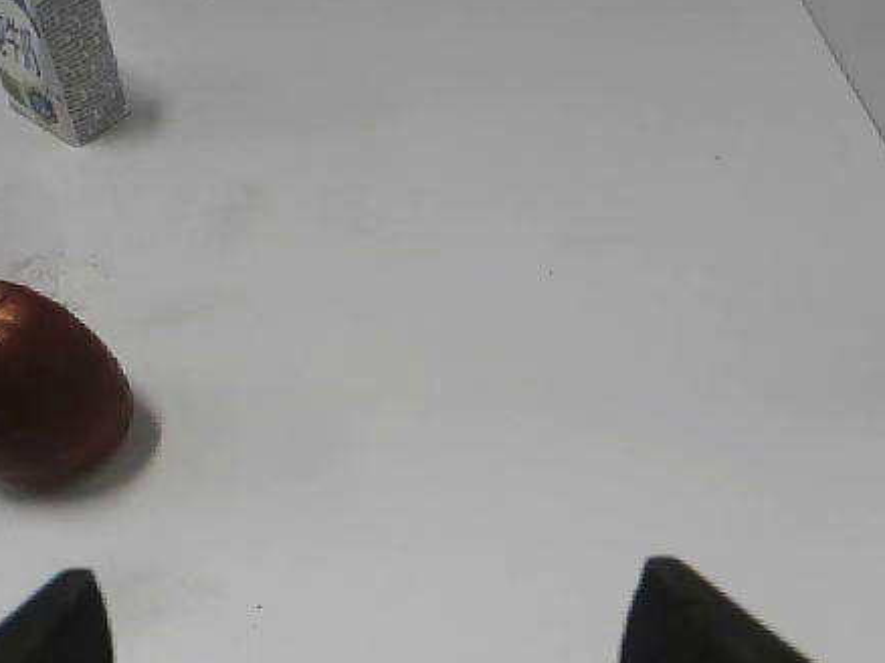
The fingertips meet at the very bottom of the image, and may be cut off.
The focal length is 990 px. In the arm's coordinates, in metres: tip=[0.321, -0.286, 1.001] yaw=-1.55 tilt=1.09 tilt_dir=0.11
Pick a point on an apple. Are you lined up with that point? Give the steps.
Apple: at (25, 385)
Going straight down, the gripper lands: below the picture
Offset right in the picture ≈ -0.147 m
Offset up in the picture ≈ 0.186 m
Picture right, in the arm's axes = (cos(yaw), sin(yaw)) = (cos(-1.55), sin(-1.55)) = (0.021, -1.000)
Picture up, in the arm's axes = (-sin(yaw), cos(yaw)) = (1.000, 0.021)
Move = offset right * picture right + offset up * picture up = -0.147 * (0.021, -1.000) + 0.186 * (1.000, 0.021) = (0.183, 0.151) m
New position = tip + move = (0.321, -0.286) + (0.183, 0.151) = (0.504, -0.135) m
Length of the move = sqrt(0.183^2 + 0.151^2) = 0.237 m
Lined up (within 0.02 m)? 0.237 >= 0.02, so no
